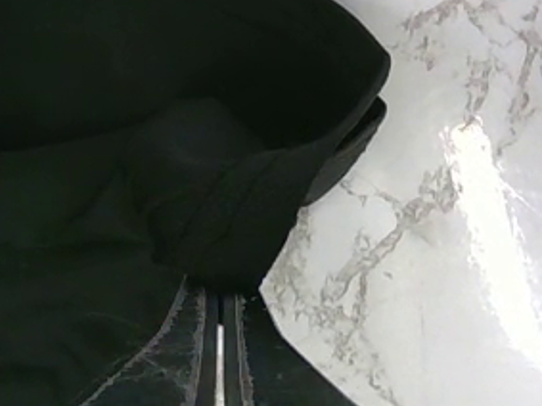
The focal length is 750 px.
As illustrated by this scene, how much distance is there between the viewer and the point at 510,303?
9.44 inches

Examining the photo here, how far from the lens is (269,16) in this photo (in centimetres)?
23.4

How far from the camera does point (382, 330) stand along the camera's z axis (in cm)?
24.7

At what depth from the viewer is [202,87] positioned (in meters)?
0.24

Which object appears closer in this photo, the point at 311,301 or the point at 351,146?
the point at 351,146

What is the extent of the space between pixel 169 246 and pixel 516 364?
0.381 ft

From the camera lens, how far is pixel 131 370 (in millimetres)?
95

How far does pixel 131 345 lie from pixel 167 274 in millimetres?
29

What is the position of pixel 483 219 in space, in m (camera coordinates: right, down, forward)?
(0.066, 0.005, 0.237)

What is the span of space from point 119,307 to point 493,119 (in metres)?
0.13

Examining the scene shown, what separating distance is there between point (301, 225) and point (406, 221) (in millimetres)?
34

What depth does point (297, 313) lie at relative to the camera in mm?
250

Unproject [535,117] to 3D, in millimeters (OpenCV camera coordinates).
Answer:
(80, -26, 231)

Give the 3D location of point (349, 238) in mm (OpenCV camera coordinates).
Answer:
(25, 11, 244)

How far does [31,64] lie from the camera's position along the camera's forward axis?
24.8 centimetres

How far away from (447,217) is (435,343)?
4.1cm

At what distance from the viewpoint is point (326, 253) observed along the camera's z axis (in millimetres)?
246

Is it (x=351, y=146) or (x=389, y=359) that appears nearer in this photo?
(x=351, y=146)

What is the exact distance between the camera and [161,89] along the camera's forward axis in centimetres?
24.4

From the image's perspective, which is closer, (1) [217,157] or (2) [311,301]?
(1) [217,157]
